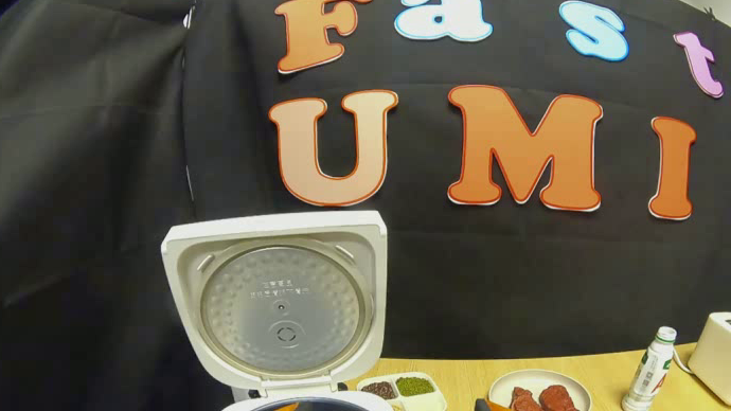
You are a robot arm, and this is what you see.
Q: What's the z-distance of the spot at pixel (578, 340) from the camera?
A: 647 millimeters
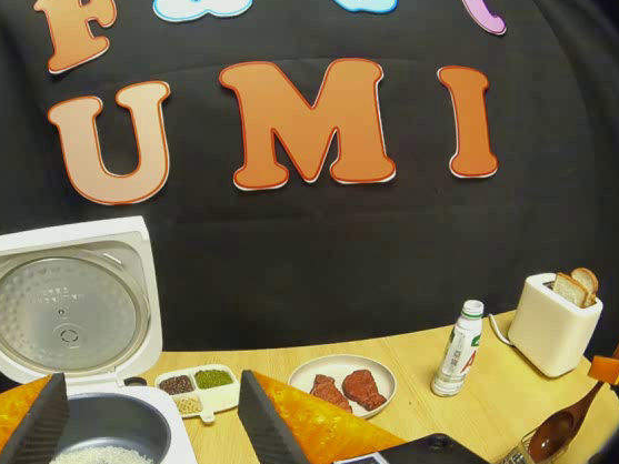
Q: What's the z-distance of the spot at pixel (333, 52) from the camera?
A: 697 millimeters
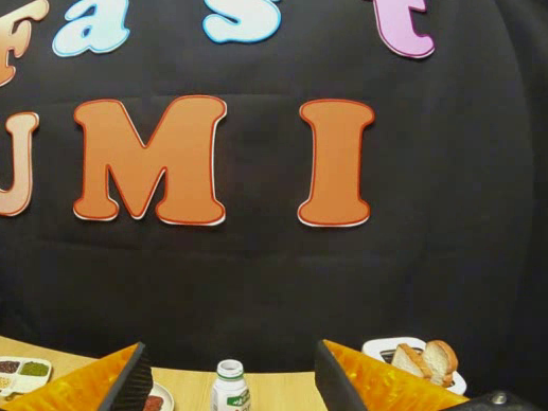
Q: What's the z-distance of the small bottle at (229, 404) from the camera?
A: 400 millimeters
